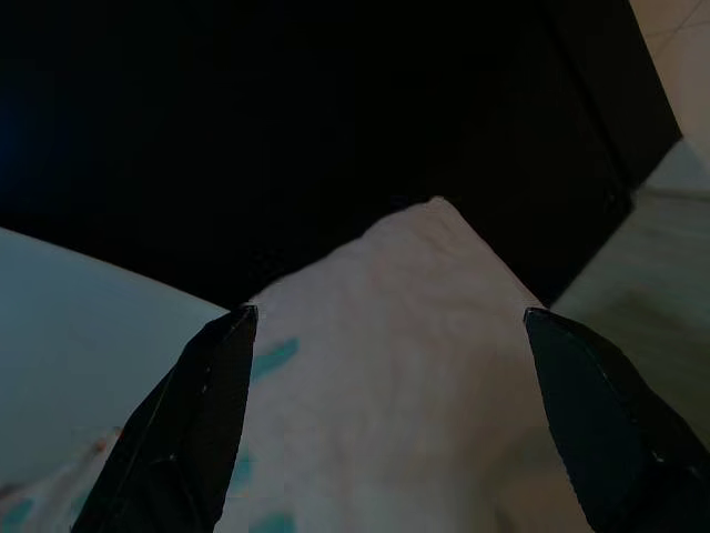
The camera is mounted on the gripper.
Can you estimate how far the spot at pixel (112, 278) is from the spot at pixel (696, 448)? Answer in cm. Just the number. 49.7
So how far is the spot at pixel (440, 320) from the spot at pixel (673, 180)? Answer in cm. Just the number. 89.3
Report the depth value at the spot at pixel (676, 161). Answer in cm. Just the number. 90.8
